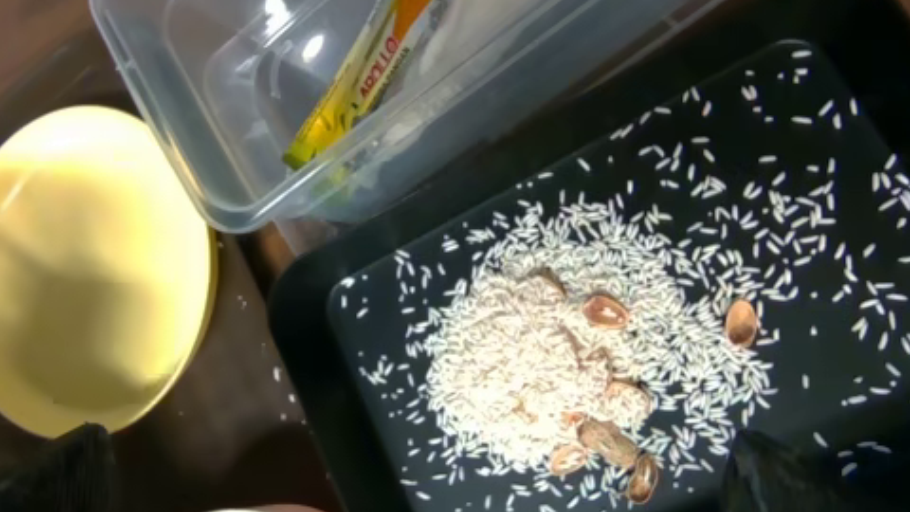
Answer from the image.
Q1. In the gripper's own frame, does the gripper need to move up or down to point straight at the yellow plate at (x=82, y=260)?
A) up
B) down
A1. B

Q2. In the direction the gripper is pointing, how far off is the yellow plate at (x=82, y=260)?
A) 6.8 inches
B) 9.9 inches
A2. B

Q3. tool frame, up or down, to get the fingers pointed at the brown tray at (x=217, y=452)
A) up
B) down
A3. B

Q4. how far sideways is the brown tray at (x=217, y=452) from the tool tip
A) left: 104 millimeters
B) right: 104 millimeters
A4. A

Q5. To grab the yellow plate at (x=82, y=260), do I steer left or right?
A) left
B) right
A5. A

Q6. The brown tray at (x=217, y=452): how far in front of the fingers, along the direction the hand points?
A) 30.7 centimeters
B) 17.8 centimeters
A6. B

